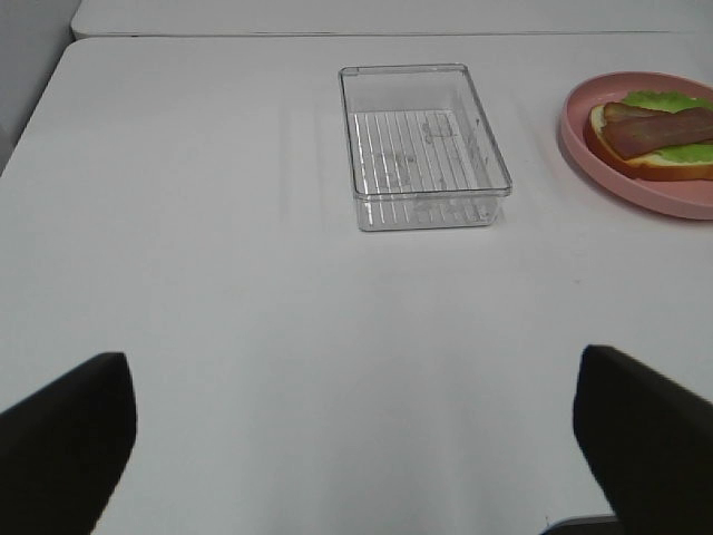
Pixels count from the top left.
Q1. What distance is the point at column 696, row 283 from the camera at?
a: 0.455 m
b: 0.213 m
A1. a

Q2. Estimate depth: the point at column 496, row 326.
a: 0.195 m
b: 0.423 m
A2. b

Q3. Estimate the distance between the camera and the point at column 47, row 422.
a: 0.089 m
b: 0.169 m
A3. a

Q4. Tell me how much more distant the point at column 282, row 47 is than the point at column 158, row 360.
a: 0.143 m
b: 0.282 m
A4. b

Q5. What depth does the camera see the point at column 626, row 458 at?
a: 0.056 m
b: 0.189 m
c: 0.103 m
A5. c

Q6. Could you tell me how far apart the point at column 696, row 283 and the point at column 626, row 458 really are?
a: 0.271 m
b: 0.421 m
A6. b

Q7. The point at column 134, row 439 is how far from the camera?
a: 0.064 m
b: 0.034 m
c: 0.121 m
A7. c

